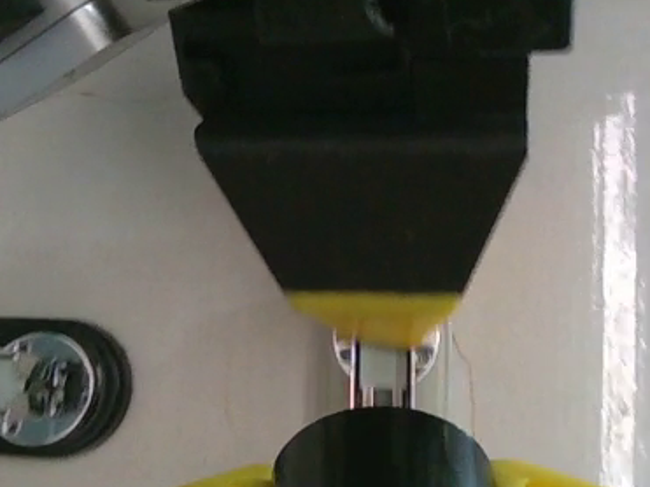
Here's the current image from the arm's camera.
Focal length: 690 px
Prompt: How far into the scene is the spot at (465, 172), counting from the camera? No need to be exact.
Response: 116 mm

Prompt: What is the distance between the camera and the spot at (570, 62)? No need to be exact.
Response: 207 mm

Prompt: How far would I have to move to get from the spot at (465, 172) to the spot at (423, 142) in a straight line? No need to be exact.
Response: 9 mm

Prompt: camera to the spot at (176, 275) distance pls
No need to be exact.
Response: 198 mm

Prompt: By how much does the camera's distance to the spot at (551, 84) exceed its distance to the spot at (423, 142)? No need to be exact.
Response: 91 mm

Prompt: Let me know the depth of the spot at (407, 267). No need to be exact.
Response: 129 mm

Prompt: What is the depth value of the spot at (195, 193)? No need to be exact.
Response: 202 mm

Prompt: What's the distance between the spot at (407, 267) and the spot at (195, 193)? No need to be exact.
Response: 92 mm

